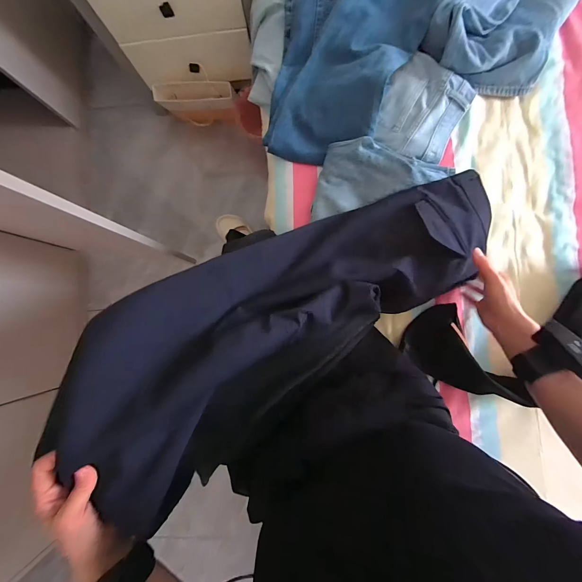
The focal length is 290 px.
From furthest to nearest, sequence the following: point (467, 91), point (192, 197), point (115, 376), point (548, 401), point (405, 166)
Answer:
1. point (192, 197)
2. point (467, 91)
3. point (405, 166)
4. point (548, 401)
5. point (115, 376)

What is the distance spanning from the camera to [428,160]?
578 mm

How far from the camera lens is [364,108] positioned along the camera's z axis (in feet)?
1.746

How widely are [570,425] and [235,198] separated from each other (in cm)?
101.6

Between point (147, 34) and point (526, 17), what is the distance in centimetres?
88.7

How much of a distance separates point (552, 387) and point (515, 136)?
1.704 feet

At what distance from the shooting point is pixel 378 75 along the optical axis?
0.512 meters

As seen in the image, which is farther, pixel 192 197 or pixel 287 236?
pixel 192 197

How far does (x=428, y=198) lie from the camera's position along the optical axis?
20.12 inches

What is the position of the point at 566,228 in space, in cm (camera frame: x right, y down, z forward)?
(55.8, -12.6, 58.0)

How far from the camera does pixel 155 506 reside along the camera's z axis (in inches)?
12.53

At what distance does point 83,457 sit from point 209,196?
0.904 meters

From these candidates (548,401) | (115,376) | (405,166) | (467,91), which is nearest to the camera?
(115,376)

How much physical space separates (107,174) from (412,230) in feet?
3.346

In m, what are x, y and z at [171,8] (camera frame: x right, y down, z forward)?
(-0.303, -0.715, 0.723)

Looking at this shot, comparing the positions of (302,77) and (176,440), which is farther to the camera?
(302,77)

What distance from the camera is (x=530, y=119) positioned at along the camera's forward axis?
1.972 ft

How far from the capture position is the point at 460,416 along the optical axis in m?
0.545

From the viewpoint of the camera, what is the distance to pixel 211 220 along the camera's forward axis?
102.9 centimetres

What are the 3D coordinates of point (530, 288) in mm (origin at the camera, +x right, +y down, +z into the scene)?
(472, -5, 564)

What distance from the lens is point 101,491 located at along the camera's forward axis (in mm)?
305

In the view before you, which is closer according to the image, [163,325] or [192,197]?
[163,325]

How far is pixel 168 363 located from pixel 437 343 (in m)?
0.467
